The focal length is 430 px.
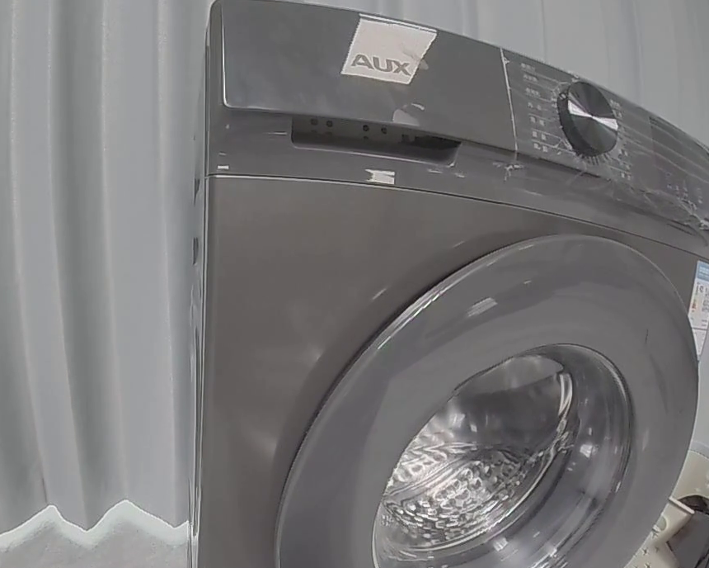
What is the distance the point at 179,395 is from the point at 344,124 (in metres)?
0.660

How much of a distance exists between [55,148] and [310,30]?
59.6 cm

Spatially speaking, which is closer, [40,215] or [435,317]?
[435,317]

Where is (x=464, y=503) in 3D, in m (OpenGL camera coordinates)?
(0.173, -0.296, -0.585)

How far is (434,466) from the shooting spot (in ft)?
2.200

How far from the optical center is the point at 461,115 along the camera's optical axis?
0.319 metres

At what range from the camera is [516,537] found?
0.503m

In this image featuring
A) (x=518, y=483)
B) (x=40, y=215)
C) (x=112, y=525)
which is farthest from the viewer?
(x=112, y=525)

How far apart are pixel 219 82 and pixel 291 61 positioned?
0.049 m

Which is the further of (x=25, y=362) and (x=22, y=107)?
(x=25, y=362)

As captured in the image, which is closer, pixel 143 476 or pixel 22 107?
pixel 22 107

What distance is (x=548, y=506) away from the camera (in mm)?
511

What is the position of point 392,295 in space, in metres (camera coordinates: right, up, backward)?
(0.028, -0.008, -0.330)

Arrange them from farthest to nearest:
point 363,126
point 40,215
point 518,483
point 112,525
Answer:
point 112,525 > point 40,215 > point 518,483 > point 363,126

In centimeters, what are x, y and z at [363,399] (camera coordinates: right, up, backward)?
(0.8, -7.8, -29.7)

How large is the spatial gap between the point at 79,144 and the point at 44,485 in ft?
2.499

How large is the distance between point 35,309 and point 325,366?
660 millimetres

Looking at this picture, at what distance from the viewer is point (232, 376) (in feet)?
0.971

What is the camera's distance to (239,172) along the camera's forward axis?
27.7 cm

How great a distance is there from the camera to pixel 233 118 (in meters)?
0.267

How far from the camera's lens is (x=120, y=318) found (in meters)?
0.729

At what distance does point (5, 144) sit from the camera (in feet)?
2.034

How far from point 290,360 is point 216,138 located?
0.162 m
